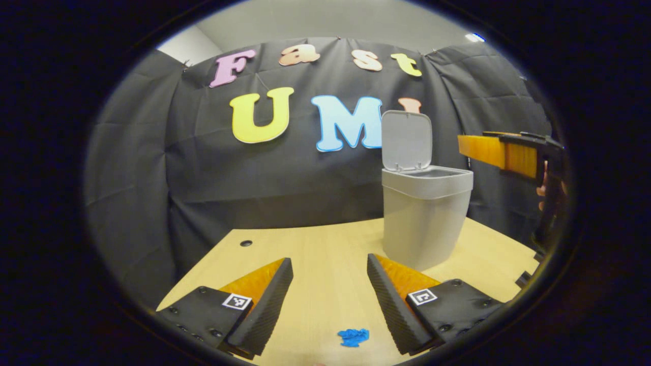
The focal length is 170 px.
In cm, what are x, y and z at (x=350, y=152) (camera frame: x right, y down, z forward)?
(13.0, -18.4, 73.0)

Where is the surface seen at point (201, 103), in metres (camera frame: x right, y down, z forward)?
(-0.710, -0.559, 0.628)

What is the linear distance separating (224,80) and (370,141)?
37.17 inches

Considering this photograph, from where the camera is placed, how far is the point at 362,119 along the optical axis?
2.354ft

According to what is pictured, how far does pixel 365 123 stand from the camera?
2.370 feet

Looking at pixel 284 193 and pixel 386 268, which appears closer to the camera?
pixel 386 268

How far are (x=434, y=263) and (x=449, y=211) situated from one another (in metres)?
0.19

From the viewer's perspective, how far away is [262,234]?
71.3 cm

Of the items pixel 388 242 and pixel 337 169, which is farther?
pixel 337 169

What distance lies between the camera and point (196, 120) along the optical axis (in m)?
0.64

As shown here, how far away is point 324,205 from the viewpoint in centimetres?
77.1

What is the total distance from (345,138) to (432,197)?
54.6cm

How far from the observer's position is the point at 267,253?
54.7 cm

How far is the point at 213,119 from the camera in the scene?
655 mm

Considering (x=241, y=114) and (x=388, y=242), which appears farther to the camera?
(x=241, y=114)

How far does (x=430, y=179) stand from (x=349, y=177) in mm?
483

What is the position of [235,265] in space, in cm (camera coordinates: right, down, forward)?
(-31.2, 31.8, 45.6)

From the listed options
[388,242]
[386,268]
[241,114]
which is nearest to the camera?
[386,268]

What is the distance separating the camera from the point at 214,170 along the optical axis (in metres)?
0.70

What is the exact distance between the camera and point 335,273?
41.8 cm

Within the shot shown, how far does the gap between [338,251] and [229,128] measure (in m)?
0.81

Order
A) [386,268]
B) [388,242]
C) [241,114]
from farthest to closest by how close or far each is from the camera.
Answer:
[241,114] → [388,242] → [386,268]

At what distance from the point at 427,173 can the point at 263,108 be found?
79.6 cm
